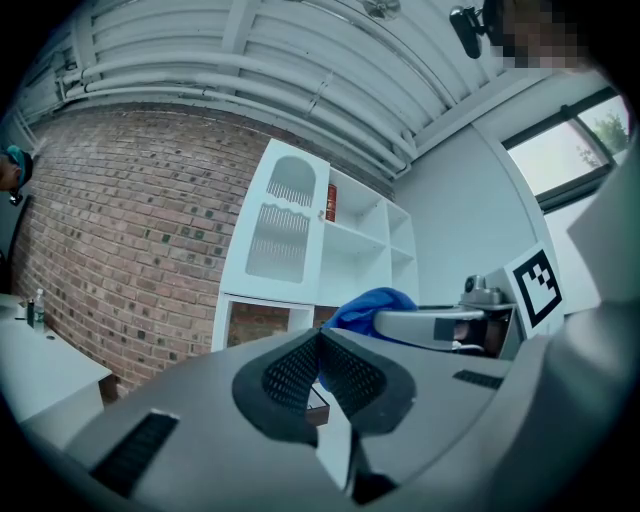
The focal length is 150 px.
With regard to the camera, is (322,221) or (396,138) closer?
(322,221)

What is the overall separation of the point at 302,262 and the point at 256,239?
0.546 ft

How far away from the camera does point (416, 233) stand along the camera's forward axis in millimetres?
1242

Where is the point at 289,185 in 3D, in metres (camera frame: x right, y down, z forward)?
(-0.116, -0.271, 0.553)

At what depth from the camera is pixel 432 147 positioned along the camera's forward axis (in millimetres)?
1156

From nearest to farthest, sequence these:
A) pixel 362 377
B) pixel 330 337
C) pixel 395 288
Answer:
pixel 362 377
pixel 330 337
pixel 395 288

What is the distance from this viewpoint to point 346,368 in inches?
2.96

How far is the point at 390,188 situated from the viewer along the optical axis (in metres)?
1.558

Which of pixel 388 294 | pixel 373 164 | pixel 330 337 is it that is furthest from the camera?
pixel 373 164

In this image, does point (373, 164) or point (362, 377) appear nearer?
point (362, 377)

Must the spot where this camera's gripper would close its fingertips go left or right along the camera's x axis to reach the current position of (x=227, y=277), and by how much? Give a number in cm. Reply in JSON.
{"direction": "left", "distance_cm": 26.3}

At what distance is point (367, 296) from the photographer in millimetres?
155

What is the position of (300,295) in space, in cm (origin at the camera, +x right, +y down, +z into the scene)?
(-6.0, 13.0, 46.9)

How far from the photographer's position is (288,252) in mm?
491

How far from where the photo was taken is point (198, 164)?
2.199ft

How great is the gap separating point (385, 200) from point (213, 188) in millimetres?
1011

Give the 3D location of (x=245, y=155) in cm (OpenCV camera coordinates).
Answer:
(-48.2, -65.1, 82.7)

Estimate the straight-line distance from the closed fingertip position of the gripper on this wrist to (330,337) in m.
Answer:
0.017

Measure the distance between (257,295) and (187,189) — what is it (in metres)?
0.742

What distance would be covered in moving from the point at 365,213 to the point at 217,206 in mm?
894

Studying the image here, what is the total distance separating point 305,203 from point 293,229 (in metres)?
0.125

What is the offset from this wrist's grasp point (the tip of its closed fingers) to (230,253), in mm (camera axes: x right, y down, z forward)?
(-263, -57, 289)

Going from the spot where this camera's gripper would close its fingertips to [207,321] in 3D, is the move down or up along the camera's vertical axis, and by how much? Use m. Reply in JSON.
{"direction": "down", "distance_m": 0.249}

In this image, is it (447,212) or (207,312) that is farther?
(447,212)

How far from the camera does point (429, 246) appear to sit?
1.113m

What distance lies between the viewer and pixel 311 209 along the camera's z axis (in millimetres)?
562

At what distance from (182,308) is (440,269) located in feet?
5.376
